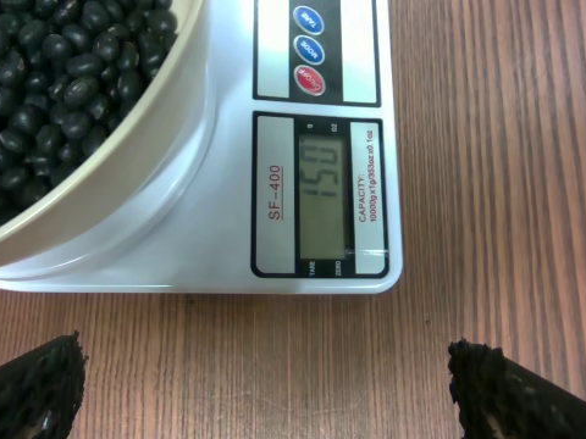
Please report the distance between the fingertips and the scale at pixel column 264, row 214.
71 mm

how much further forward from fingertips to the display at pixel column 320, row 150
90 mm

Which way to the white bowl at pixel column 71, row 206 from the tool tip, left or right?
left

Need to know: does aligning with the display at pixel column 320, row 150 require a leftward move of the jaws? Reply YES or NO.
NO

